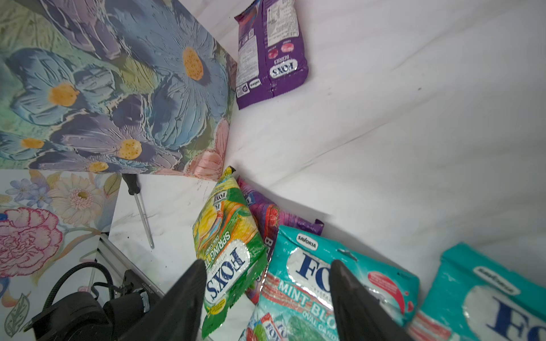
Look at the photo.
* **the purple pouch located at (283, 219) camera range (centimeters):** 22.8
* **sideways move to the green pouch located at (225, 233) (centimeters; count right as positive):** -5.0
* **lateral correction for the purple pouch located at (283, 219) (centimeters; positive means right):** 2.4
* **forward distance from fingertips along the gripper's axis to the green pouch located at (225, 233) (centimeters):** 11.6
